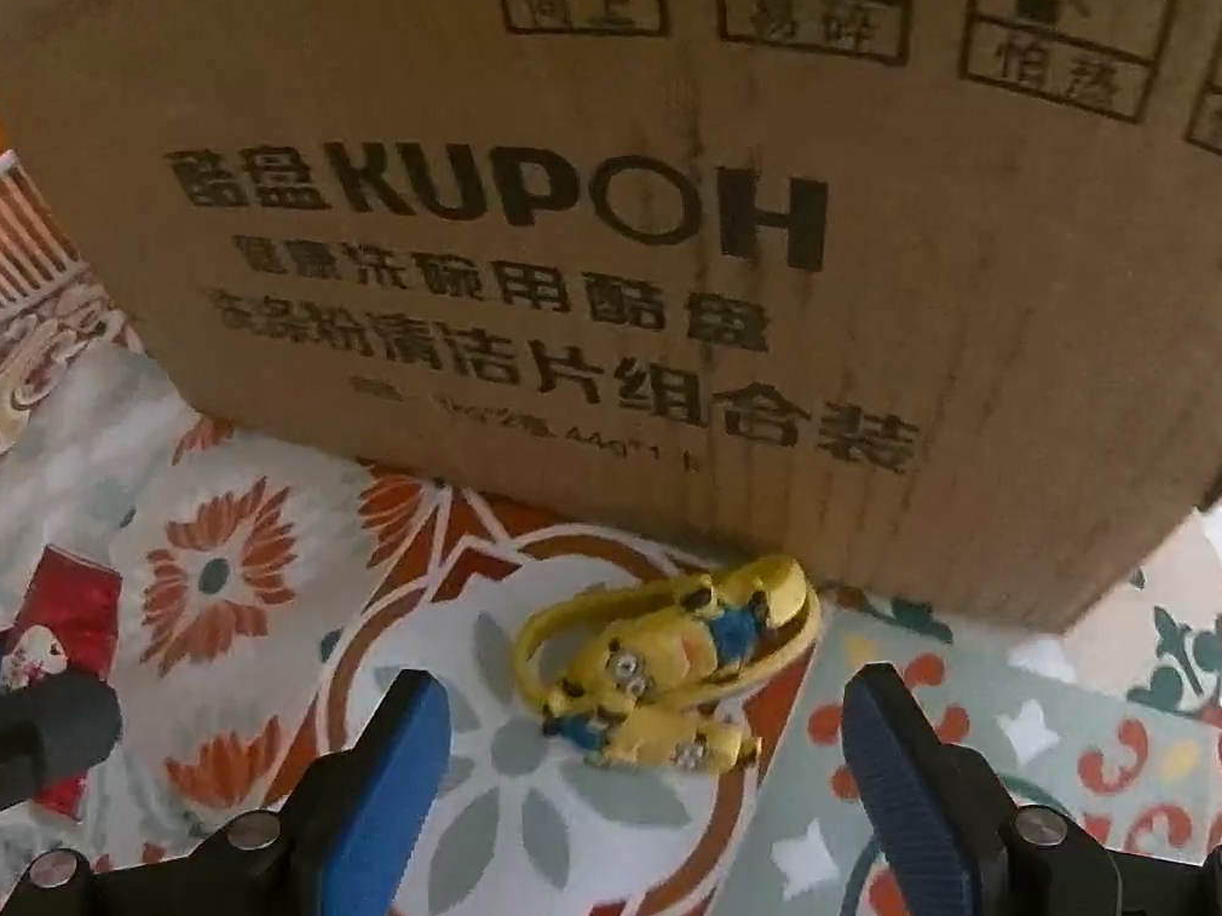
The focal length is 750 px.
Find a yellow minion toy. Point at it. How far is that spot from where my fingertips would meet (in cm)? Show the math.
Where the fingertips would meet: pixel (648, 692), depth ≈ 12.9 cm
Yellow minion toy: pixel (675, 664), depth ≈ 12.3 cm
Forward = object depth - fingertip depth = 12.3 - 12.9 = -0.6 cm
Right of the fingertips ≈ 0.4 cm
Down from the fingertips ≈ -0.7 cm
Straight-line distance = √(forward² + right² + down²) = √((-0.6)² + 0.4² + (-0.7)²) = 1.0 cm
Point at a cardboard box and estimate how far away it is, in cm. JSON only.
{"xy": [693, 138], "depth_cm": 6.9}
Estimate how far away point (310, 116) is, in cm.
8.0
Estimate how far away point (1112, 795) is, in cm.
11.5
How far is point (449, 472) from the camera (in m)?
0.160
